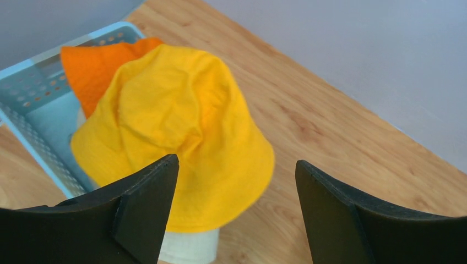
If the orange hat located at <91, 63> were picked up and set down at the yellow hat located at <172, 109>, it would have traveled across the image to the right.
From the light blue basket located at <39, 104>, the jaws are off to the right as seen in the photo.
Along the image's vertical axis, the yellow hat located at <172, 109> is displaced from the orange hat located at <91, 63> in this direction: down.
